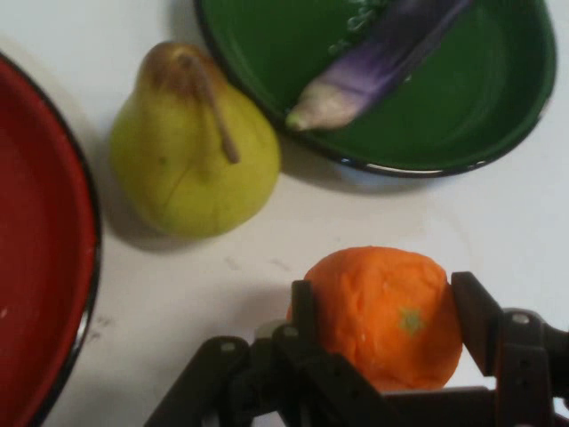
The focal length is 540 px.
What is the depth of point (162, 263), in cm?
25.9
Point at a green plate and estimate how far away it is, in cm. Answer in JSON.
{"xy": [498, 99], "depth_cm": 33.0}
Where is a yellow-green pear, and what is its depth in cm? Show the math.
Position in the image: (188, 147)
Edge pixels: (133, 91), (249, 218)
Size in the image = √((249 − 133)² + (218 − 91)²) = 172 px
Actual size ≈ 7.0 cm
Depth = focal length × actual size ÷ size in the image = 540 × 7.0 ÷ 172 = 22.0 cm
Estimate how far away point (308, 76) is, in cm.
31.2
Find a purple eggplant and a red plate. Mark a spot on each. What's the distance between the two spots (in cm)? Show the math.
Purple eggplant: pixel (382, 62), depth ≈ 28.4 cm
Red plate: pixel (36, 268), depth ≈ 23.8 cm
Offset in the image plane ≈ 19.1 cm
Depth offset = 28.4 − 23.8 = 4.6 cm
Total distance = √(offset in the image plane² + depth offset²) = √(19.1² + 4.6²) = 19.6 cm
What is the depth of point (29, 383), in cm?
21.1
